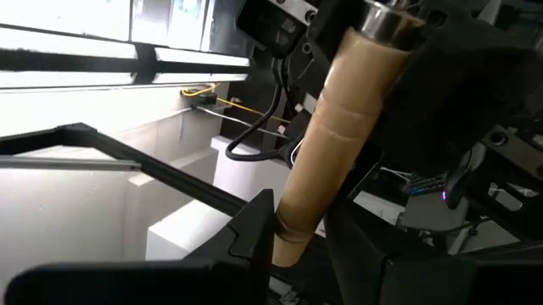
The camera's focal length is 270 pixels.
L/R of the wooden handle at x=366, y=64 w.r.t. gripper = Right
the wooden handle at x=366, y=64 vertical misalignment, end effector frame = Up by 52 mm
